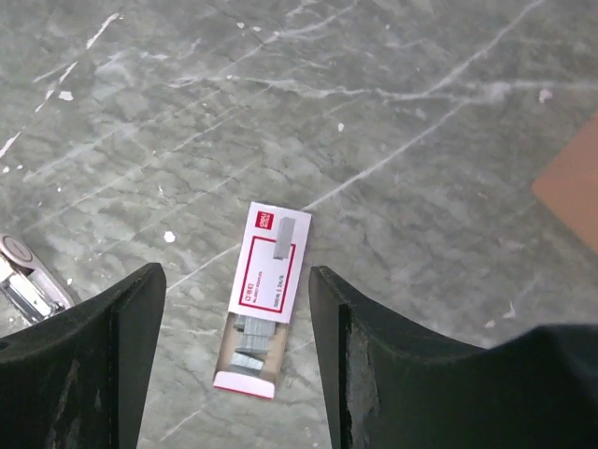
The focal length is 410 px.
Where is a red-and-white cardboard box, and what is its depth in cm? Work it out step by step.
Location: (267, 271)
Endpoints: (242, 393), (282, 207)
Apparent span = sqrt((282 - 242)^2 + (393 - 207)^2) = 190 px
Real span: about 11.4 cm
Depth = focal length * real span / apparent span = 410 * 11.4 / 190 = 24.6 cm
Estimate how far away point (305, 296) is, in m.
0.258
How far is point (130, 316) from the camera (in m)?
0.109
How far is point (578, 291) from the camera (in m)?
0.265
